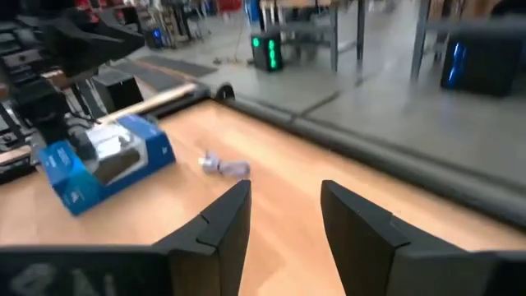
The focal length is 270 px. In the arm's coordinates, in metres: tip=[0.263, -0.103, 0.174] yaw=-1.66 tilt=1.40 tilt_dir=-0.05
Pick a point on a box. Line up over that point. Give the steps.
Box: pixel (108, 160)
Where the gripper would land: below the picture
Gap right in the picture ~ -0.293 m
Gap up in the picture ~ 0.278 m
Picture right, in the arm's axes = (cos(yaw), sin(yaw)) = (cos(-1.66), sin(-1.66)) = (-0.089, -0.996)
Picture up, in the arm's axes = (-sin(yaw), cos(yaw)) = (0.996, -0.089)
Move = gap right * picture right + gap up * picture up = -0.293 * (-0.089, -0.996) + 0.278 * (0.996, -0.089) = (0.303, 0.267) m
Goal = tip + move = (0.263, -0.103) + (0.303, 0.267) = (0.566, 0.164) m
Distance to move = sqrt(0.303**2 + 0.267**2) = 0.404 m
Lined up before the move (within 0.02 m)? 0.404 >= 0.02, so no
